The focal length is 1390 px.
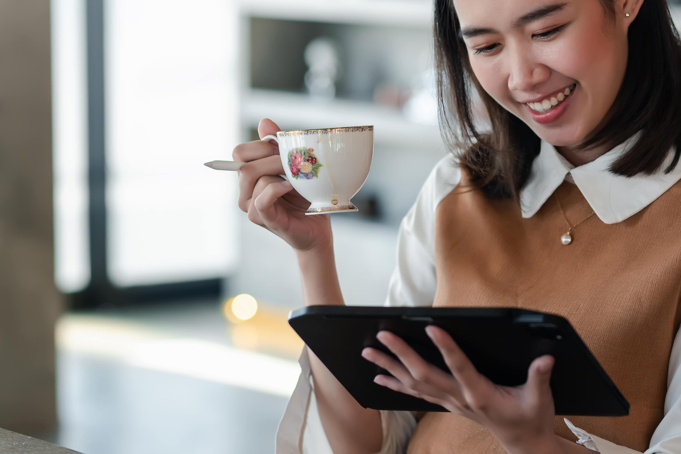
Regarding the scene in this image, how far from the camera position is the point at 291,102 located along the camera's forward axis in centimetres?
526

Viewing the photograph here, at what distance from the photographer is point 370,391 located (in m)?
1.41

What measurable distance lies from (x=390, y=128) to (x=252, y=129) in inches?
30.0

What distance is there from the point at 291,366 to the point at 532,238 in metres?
3.20

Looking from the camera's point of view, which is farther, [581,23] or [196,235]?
[196,235]

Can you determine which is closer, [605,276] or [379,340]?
[379,340]

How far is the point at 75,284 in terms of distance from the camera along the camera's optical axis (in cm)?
555

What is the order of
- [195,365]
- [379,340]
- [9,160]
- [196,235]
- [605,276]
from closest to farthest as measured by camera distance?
[379,340] < [605,276] < [9,160] < [195,365] < [196,235]

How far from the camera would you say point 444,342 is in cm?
121

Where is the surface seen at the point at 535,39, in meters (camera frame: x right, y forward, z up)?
(0.21, 1.47, 0.20)

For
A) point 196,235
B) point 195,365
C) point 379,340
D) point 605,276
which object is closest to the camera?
point 379,340

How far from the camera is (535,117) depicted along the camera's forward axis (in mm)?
1513

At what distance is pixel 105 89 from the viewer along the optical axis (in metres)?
5.46

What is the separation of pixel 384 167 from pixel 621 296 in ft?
12.5

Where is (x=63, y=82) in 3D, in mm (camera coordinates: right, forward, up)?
(-1067, 5400, 557)

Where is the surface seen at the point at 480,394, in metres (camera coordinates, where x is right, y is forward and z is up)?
(0.12, 1.24, -0.15)

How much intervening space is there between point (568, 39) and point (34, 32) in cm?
273

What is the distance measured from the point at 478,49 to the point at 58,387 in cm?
287

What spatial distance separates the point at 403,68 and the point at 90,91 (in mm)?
1222

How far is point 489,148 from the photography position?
1.70 meters

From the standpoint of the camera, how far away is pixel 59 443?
3847 mm

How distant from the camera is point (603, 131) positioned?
159 centimetres

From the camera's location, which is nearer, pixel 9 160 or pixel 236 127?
pixel 9 160
